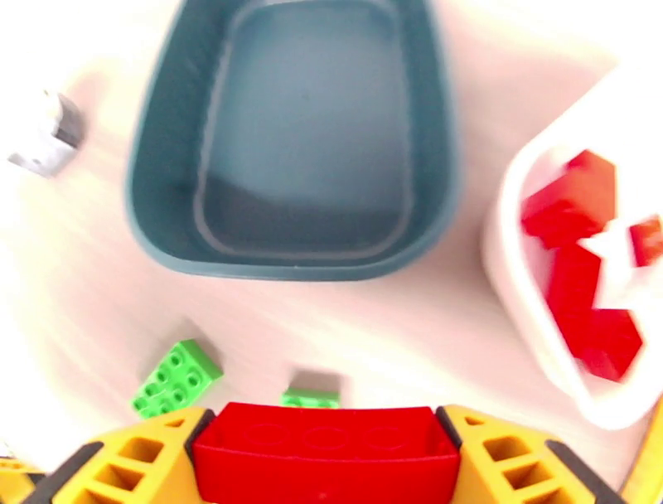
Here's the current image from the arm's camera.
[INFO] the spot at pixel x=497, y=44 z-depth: 20.9 centimetres.
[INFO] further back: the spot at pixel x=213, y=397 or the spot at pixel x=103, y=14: The spot at pixel x=103, y=14.
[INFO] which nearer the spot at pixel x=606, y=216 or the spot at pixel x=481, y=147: The spot at pixel x=606, y=216.
